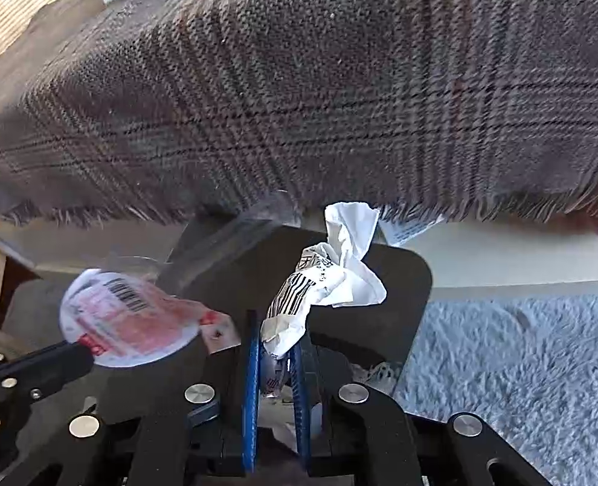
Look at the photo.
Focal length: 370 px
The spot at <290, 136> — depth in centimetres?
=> approximately 19.6 centimetres
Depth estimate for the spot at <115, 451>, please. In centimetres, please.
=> approximately 6.3 centimetres
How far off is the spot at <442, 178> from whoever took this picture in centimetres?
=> approximately 20.7 centimetres
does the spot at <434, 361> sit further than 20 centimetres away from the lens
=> yes
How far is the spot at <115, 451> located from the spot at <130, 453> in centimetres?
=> approximately 0.3 centimetres
